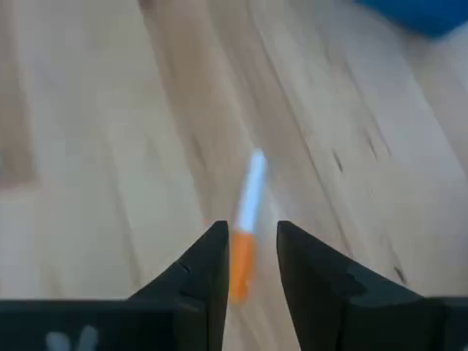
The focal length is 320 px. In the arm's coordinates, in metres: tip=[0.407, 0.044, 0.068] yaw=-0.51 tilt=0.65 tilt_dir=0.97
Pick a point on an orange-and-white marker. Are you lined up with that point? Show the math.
Orange-and-white marker: pixel (249, 195)
Where the gripper would land if lowered straight down: (233, 245)
Gap right in the image ≈ 0.010 m
Gap up in the image ≈ 0.029 m
Image right, in the arm's axes = (cos(yaw), sin(yaw)) = (cos(-0.51), sin(-0.51)) = (0.873, -0.488)
Image up, in the arm's axes = (-sin(yaw), cos(yaw)) = (0.488, 0.873)
Move = gap right × image right + gap up × image up = 0.010 × (0.873, -0.488) + 0.029 × (0.488, 0.873) = (0.023, 0.020) m
New position = tip + move = (0.407, 0.044) + (0.023, 0.020) = (0.430, 0.064) m
Length of the move = √(0.023² + 0.020²) = 0.030 m
Lined up (within 0.02 m)? 0.030 ≥ 0.02, so no
